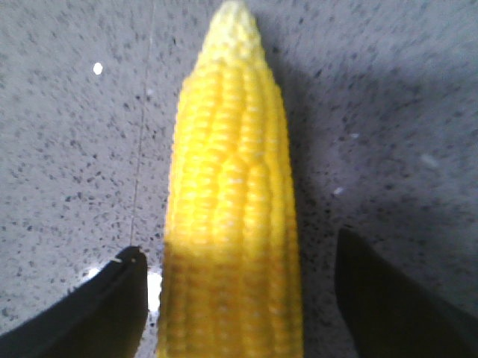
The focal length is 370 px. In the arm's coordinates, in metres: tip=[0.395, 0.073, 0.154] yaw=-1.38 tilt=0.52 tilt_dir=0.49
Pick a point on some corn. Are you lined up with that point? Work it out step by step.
Corn: at (231, 300)
Spot straight below the gripper: (246, 271)
Offset right in the image ≈ -0.003 m
Offset up in the image ≈ -0.007 m
Image right, in the arm's axes = (cos(yaw), sin(yaw)) = (cos(-1.38), sin(-1.38)) = (0.190, -0.982)
Image up, in the arm's axes = (-sin(yaw), cos(yaw)) = (0.982, 0.190)
Move = offset right × image right + offset up × image up = -0.003 × (0.190, -0.982) + (-0.007) × (0.982, 0.190) = (-0.007, 0.002) m
New position = tip + move = (0.395, 0.073) + (-0.007, 0.002) = (0.388, 0.075) m
Length of the move = √((-0.007)² + 0.002²) = 0.007 m
Lined up (within 0.02 m)? 0.007 < 0.02, so yes
